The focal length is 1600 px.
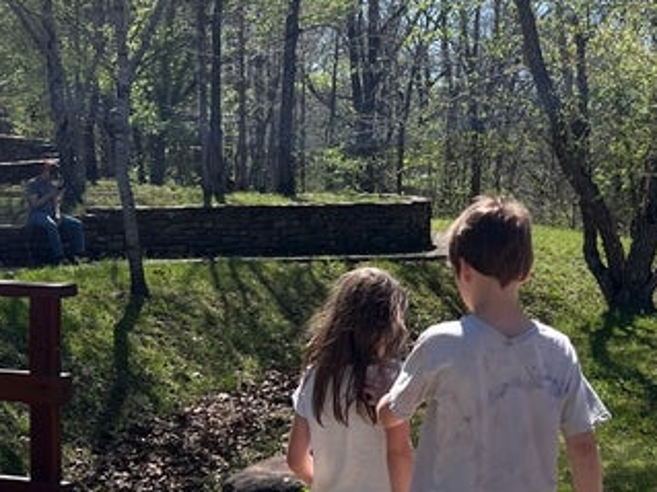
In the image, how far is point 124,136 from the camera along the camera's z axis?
1870cm

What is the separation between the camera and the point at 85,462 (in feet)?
45.3

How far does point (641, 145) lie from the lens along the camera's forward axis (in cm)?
1773

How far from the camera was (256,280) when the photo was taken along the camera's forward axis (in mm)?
19798

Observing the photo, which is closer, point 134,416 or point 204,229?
point 134,416

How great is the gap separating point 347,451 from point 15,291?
2.68 m

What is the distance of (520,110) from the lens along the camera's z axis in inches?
733

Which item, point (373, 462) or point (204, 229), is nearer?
point (373, 462)

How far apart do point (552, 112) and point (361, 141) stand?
20.1 m

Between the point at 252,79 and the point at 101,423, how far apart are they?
115 feet

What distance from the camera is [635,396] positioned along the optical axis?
40.4 feet

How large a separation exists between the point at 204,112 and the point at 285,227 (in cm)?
745

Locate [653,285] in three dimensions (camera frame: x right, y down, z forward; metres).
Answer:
(3.89, 0.47, 18.87)

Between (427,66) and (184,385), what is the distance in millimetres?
30788

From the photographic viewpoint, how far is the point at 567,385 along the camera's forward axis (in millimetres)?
3857

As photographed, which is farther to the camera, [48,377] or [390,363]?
[48,377]

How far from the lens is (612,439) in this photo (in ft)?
33.7

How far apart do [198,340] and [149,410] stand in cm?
223

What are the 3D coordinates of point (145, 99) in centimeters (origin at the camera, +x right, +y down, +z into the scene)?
(-452, -363, 4021)

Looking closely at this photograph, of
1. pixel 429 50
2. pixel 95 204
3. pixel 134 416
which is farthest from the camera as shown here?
pixel 429 50

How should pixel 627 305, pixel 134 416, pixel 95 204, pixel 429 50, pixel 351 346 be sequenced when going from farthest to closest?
pixel 429 50, pixel 95 204, pixel 627 305, pixel 134 416, pixel 351 346

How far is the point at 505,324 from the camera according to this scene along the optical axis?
3.80 meters

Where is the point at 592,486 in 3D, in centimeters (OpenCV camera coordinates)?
(64, 59, 385)
